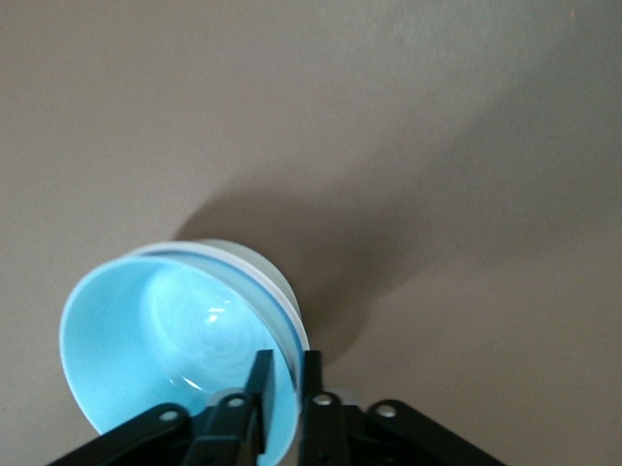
I'm checking: pixel (x=258, y=143) further than 40 cm from the camera? -> No
Which of the two, pixel (x=177, y=389) or pixel (x=585, y=41), is further from the camera? -> pixel (x=177, y=389)
What is the distance between the blue bowl located at (x=165, y=330) and pixel (x=258, y=143), measured point to point, in centimetres? Just the number. -> 11.4
At what distance from the camera does the blue bowl located at (x=165, y=330) appear, in centimetres? Just the number. -> 20.7
How far away does pixel (x=319, y=134) sit from the point where this was shot, in centimetres? Just the number. -> 18.8
Say the depth of pixel (x=394, y=285). (Unit: centimetres) Just the number. -> 20.4
how far away is pixel (x=290, y=188) from the camera in this shot
(Unit: centimetres) Just the number. -> 19.7
If I'm looking through this camera, how far away is pixel (x=495, y=201), in centimetres? Just the number. -> 18.6
